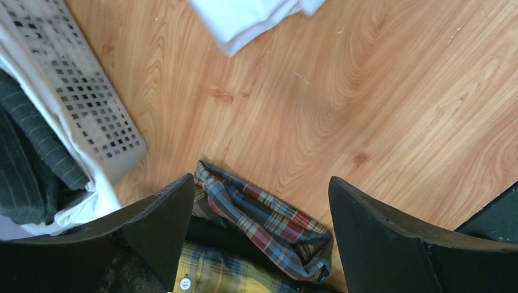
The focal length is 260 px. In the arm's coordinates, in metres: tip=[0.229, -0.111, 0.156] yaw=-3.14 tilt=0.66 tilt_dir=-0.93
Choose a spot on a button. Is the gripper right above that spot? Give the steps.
Button: pixel (186, 281)
Spot straight below the gripper: (320, 119)
Offset right in the picture ~ -0.120 m
Offset up in the picture ~ -0.191 m
Picture right, in the arm's axes = (cos(yaw), sin(yaw)) = (cos(-3.14), sin(-3.14)) = (-1.000, -0.002)
Picture up, in the arm's axes = (-sin(yaw), cos(yaw)) = (0.002, -1.000)
Move = offset right * picture right + offset up * picture up = -0.120 * (-1.000, -0.002) + (-0.191) * (0.002, -1.000) = (0.120, 0.191) m
Goal = tip + move = (0.229, -0.111) + (0.120, 0.191) = (0.349, 0.080) m
Length of the move = sqrt(0.120**2 + 0.191**2) = 0.226 m
Lined up (within 0.02 m)? 0.226 >= 0.02, so no
